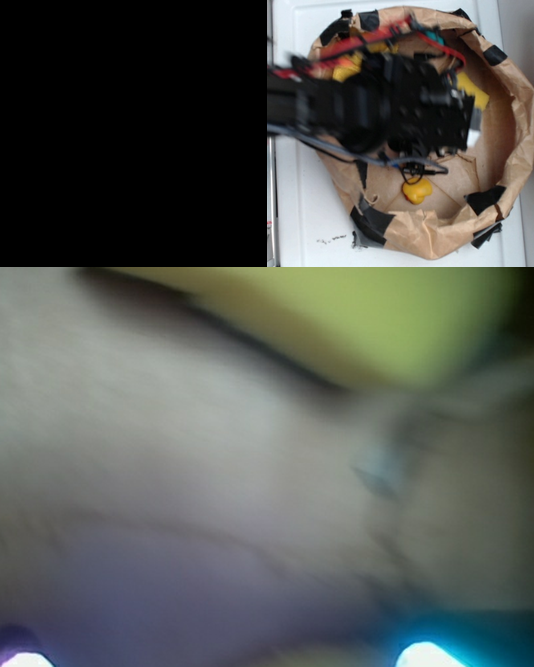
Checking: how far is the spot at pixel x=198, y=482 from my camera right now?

9.0 centimetres

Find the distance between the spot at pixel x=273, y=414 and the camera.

9.5 centimetres

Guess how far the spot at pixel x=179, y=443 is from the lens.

9.0 centimetres

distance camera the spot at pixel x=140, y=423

8.8 centimetres

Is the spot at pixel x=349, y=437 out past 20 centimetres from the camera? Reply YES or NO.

NO

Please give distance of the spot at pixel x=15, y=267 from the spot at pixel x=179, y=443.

4.9 centimetres

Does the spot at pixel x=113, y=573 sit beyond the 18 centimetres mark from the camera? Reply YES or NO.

NO

